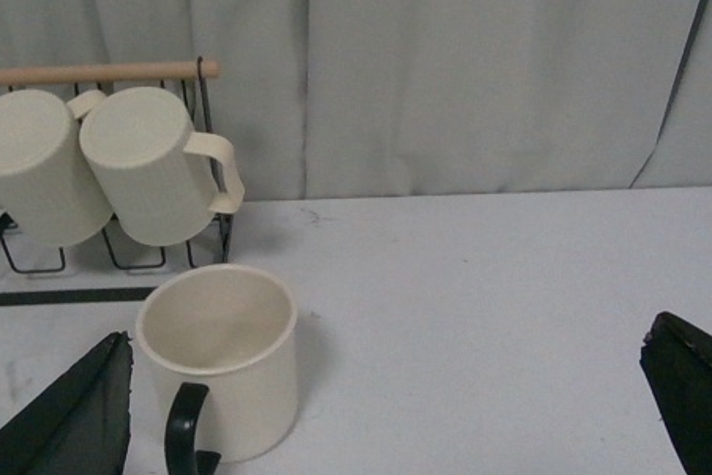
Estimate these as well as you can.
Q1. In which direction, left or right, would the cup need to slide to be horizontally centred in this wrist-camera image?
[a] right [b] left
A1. a

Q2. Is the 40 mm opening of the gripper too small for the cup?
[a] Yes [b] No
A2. a

